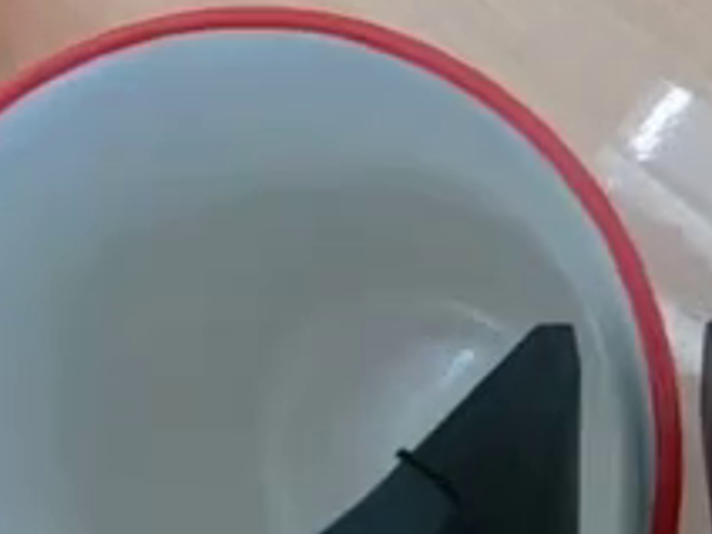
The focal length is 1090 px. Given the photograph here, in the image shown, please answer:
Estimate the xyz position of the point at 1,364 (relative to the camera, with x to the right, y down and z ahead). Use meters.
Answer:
(-0.041, 0.011, 0.140)

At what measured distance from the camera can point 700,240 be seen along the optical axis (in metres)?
0.198

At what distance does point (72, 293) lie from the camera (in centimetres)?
14.4

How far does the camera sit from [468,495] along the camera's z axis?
0.069m

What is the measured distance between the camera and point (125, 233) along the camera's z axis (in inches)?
5.65

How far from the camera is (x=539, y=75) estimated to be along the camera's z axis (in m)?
0.211

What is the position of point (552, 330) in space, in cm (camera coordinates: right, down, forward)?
(1.8, 0.6, 10.1)

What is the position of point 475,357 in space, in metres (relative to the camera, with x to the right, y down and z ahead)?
(0.018, 0.013, 0.165)

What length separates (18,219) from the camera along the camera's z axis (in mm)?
135

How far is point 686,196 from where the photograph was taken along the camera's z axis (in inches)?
7.88

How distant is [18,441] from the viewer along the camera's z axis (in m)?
0.142

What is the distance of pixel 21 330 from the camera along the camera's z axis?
141mm
